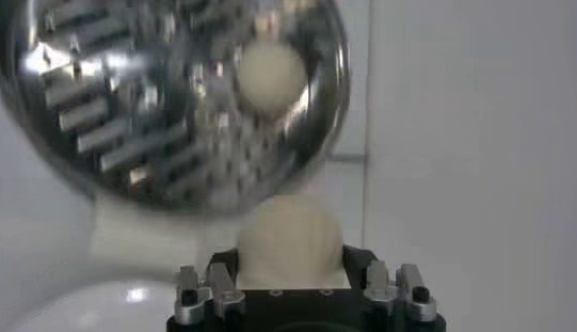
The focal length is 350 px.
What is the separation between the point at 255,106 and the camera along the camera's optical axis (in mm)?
371

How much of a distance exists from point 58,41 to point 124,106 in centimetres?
7.8

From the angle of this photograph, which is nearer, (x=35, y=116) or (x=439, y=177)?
(x=35, y=116)

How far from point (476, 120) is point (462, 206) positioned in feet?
0.503

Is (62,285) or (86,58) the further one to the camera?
(62,285)

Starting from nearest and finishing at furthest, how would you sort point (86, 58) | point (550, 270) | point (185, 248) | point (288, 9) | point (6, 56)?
1. point (6, 56)
2. point (86, 58)
3. point (288, 9)
4. point (185, 248)
5. point (550, 270)

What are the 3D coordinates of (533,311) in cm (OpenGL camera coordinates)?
(37.9, -22.4, -54.4)

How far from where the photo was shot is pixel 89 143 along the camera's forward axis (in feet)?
1.023

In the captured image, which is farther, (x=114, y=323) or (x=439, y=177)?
(x=439, y=177)

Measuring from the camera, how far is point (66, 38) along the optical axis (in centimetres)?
31.4

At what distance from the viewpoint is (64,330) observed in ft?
1.259

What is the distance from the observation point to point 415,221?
58.3 cm

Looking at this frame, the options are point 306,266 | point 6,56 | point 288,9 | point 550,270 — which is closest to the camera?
point 306,266

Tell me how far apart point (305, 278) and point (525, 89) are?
0.659 m

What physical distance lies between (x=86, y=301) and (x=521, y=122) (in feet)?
2.497

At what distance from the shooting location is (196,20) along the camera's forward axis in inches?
14.67

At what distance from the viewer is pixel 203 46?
14.71 inches

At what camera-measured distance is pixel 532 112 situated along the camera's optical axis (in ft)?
2.208

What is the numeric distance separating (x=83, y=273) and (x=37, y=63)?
0.800 feet

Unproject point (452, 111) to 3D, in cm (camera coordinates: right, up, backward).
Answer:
(28.2, 9.3, -61.4)

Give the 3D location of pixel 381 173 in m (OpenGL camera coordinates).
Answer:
(0.157, -0.013, -0.600)

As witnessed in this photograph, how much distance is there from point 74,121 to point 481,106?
621 millimetres

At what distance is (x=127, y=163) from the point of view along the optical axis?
1.068 ft
